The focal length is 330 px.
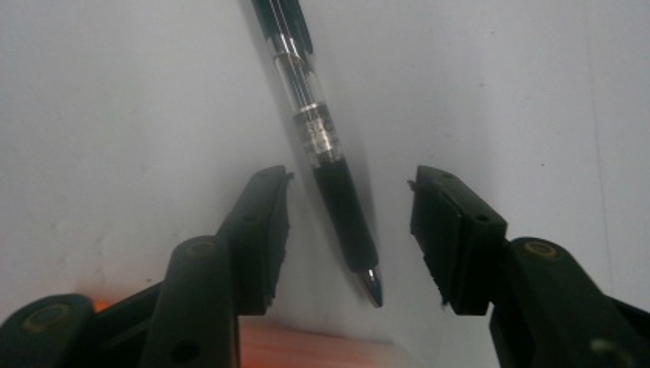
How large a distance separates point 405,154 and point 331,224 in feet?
0.13

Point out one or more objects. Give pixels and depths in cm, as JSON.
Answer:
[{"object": "pen", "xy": [321, 152], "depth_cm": 10.9}]

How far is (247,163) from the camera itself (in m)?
0.11

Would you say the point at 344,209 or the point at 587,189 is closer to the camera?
the point at 344,209

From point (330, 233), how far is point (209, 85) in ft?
0.21

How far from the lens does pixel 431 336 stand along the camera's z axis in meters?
0.13

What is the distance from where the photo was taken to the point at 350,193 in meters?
0.11

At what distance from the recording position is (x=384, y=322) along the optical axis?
129 millimetres

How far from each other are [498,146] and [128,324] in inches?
5.39

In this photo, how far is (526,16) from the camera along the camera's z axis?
134 millimetres

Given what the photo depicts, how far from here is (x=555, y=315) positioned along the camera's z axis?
0.05 m

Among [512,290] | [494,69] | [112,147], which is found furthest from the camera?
[494,69]

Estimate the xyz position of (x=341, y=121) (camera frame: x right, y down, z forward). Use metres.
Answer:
(0.006, -0.022, 0.119)

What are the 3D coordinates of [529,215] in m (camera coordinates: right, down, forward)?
(0.087, 0.014, 0.141)

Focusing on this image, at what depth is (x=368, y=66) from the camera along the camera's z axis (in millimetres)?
120

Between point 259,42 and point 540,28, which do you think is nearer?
point 259,42

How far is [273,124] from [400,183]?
2.04 inches

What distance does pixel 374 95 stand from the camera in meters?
0.12
